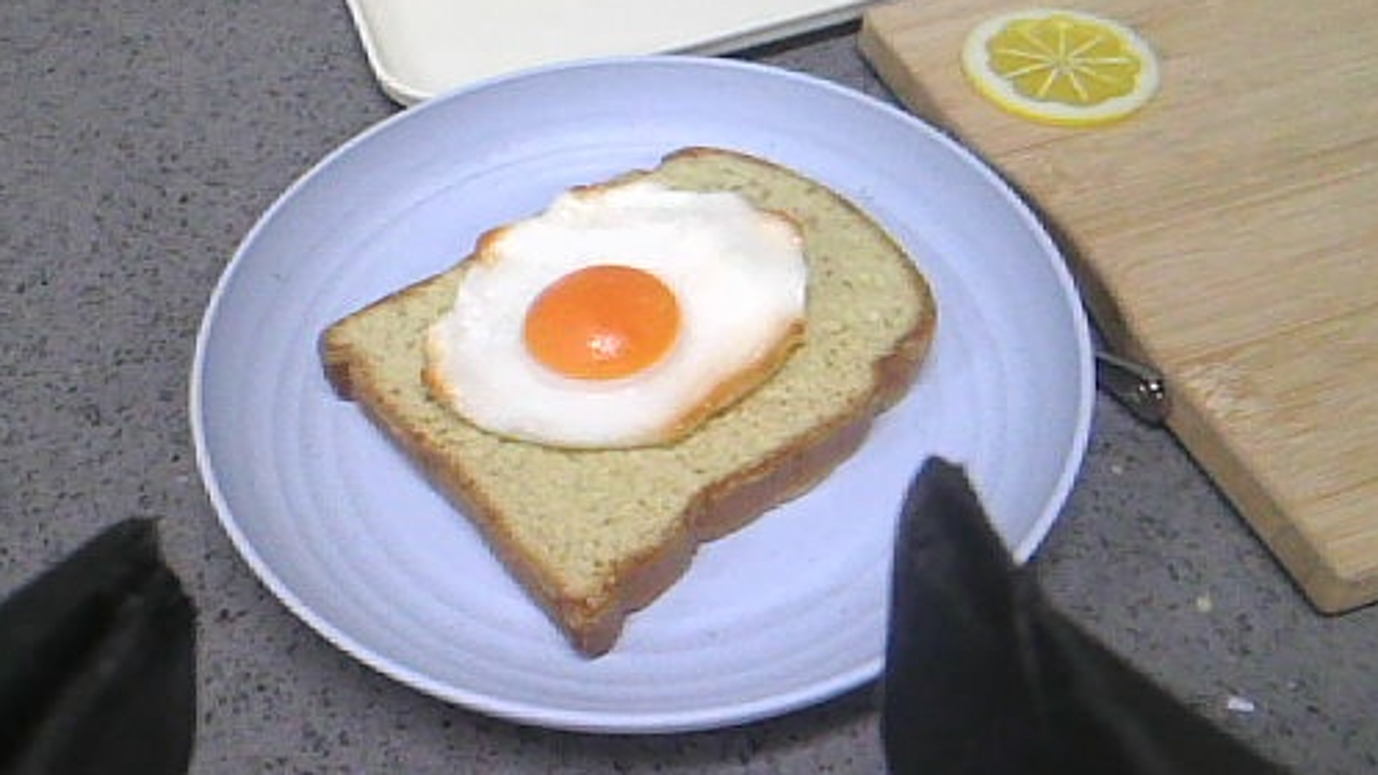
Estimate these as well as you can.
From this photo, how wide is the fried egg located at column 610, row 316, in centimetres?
9.2
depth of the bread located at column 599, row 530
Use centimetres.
31.1
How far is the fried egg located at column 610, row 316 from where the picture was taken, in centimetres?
33.8
